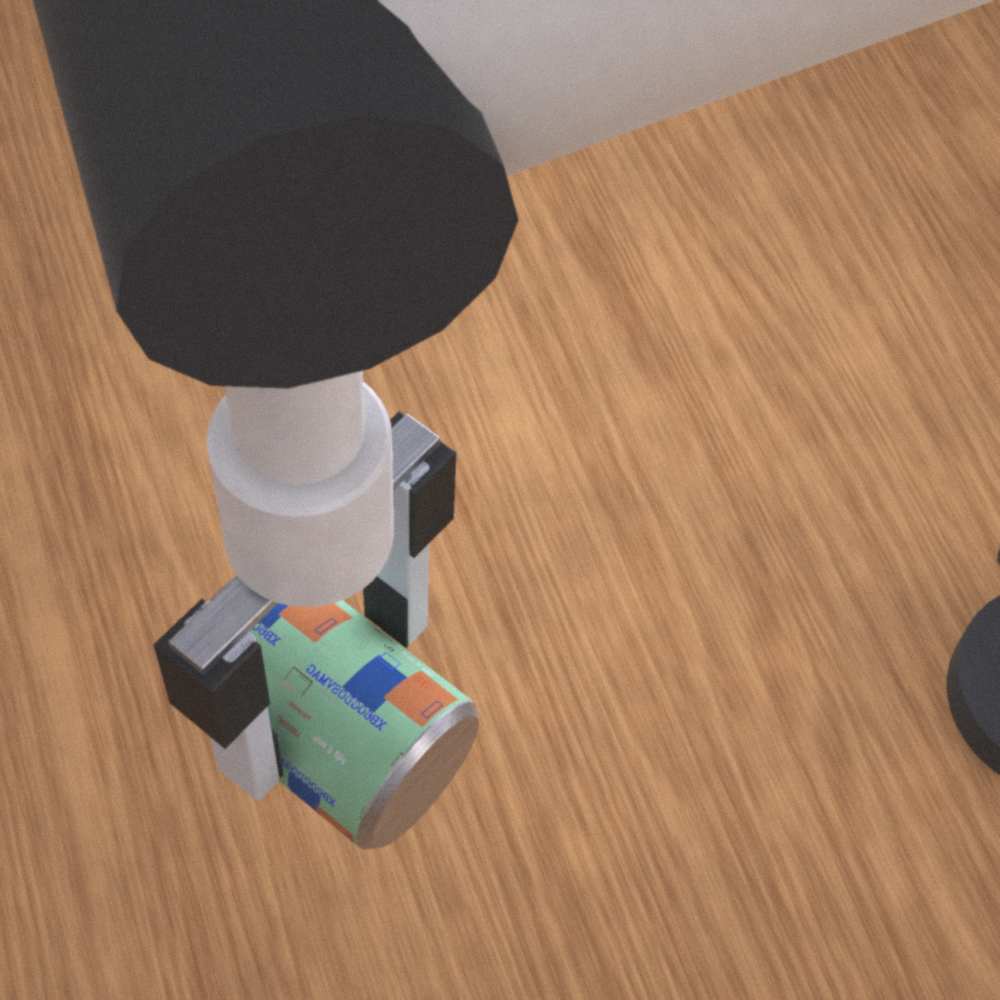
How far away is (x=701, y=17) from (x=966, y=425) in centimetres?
80.3

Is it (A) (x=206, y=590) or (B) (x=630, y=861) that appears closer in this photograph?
(B) (x=630, y=861)

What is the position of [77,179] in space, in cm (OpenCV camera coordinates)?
(-29.5, -22.4, 124.1)

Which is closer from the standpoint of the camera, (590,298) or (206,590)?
(206,590)

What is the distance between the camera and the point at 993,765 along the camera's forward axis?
1.036 meters

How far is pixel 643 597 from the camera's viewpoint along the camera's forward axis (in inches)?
43.03

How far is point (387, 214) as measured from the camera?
15.92 inches

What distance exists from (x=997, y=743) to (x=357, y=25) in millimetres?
743

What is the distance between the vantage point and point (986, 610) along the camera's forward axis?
41.67 inches

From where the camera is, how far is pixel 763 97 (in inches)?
51.33

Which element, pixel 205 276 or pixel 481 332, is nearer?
pixel 205 276

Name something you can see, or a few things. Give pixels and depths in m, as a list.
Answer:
- can [360,720]: 0.693 m

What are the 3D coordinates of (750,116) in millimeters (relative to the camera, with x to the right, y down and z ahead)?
(182, -279, 1294)

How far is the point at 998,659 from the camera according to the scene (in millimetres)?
1042

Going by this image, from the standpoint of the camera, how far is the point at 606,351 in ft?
3.886

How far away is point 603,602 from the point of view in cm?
109.0

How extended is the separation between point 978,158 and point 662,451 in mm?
349

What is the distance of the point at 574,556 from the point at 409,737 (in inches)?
16.87
